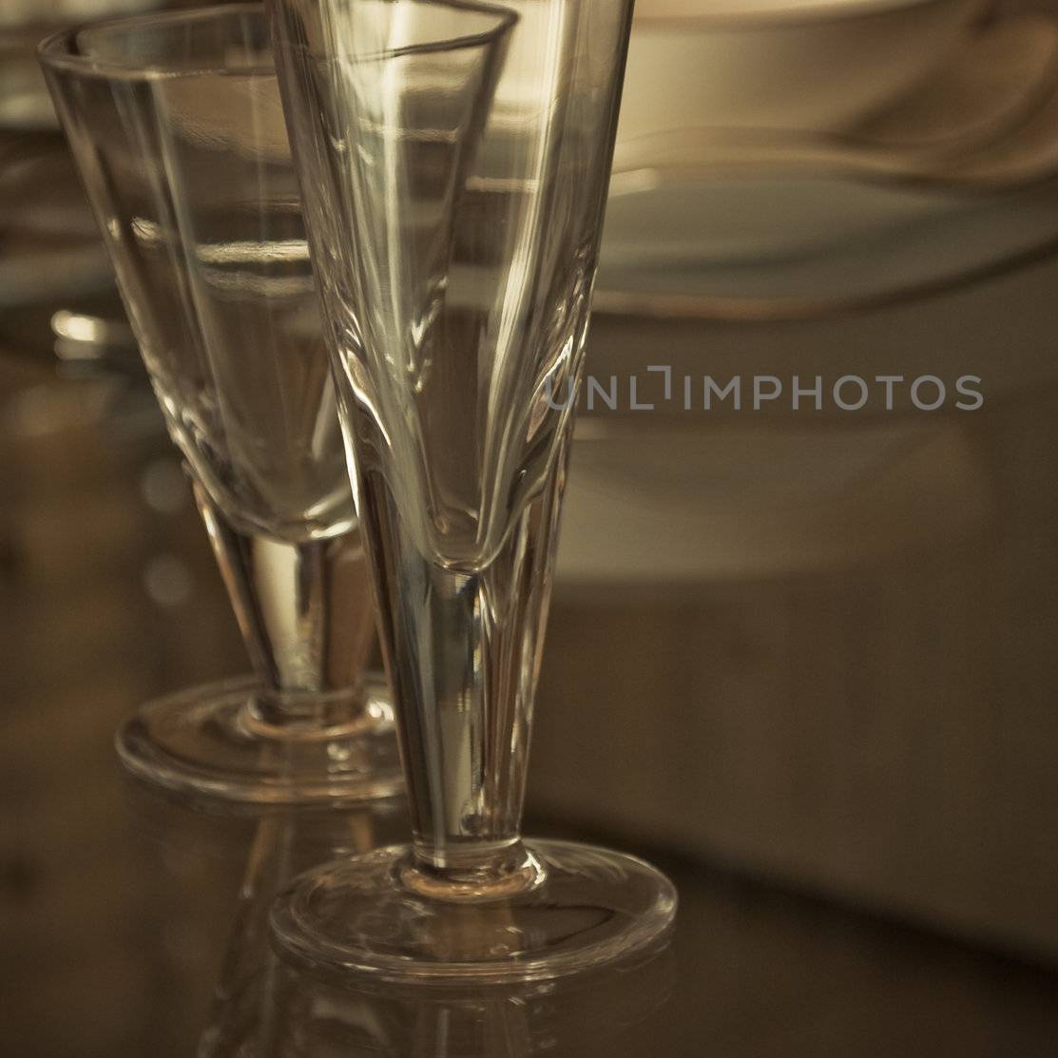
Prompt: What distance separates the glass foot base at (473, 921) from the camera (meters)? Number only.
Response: 0.476

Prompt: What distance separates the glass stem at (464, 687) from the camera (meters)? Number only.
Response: 0.467

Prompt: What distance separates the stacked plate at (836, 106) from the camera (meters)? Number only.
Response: 0.893

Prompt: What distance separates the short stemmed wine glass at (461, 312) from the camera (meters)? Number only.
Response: 0.443

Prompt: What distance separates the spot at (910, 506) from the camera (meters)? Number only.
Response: 0.705

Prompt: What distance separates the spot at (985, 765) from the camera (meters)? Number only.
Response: 0.582

